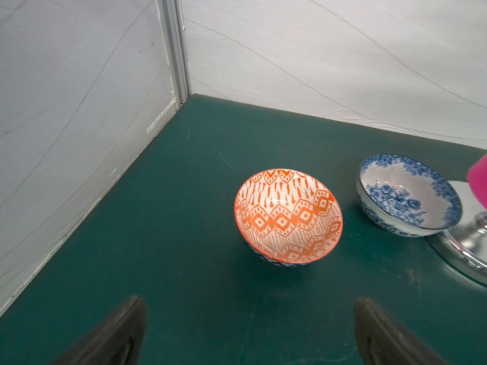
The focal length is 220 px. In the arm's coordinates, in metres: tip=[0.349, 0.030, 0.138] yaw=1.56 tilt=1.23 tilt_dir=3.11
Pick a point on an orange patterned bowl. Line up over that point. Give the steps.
Orange patterned bowl: pixel (288, 217)
Spot straight below the gripper: (242, 359)
Error right in the picture ≈ 0.053 m
Error up in the picture ≈ 0.129 m
Picture right, in the arm's axes = (cos(yaw), sin(yaw)) = (cos(1.56), sin(1.56)) = (0.011, 1.000)
Picture up, in the arm's axes = (-sin(yaw), cos(yaw)) = (-1.000, 0.011)
Move = error right × picture right + error up × picture up = 0.053 × (0.011, 1.000) + 0.129 × (-1.000, 0.011) = (-0.128, 0.054) m
Target = tip + move = (0.349, 0.030) + (-0.128, 0.054) = (0.221, 0.084) m
Length of the move = √((-0.128)² + 0.054²) = 0.139 m
Already lined up (within 0.02 m)? 0.139 ≥ 0.02, so no
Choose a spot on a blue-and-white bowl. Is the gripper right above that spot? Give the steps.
Blue-and-white bowl: pixel (408, 195)
Spot straight below the gripper: (242, 359)
Error right in the picture ≈ 0.220 m
Error up in the picture ≈ 0.165 m
Picture right, in the arm's axes = (cos(yaw), sin(yaw)) = (cos(1.56), sin(1.56)) = (0.011, 1.000)
Picture up, in the arm's axes = (-sin(yaw), cos(yaw)) = (-1.000, 0.011)
Move = error right × picture right + error up × picture up = 0.220 × (0.011, 1.000) + 0.165 × (-1.000, 0.011) = (-0.163, 0.222) m
Target = tip + move = (0.349, 0.030) + (-0.163, 0.222) = (0.186, 0.252) m
Length of the move = √((-0.163)² + 0.222²) = 0.275 m
Lined up (within 0.02 m)? 0.275 ≥ 0.02, so no
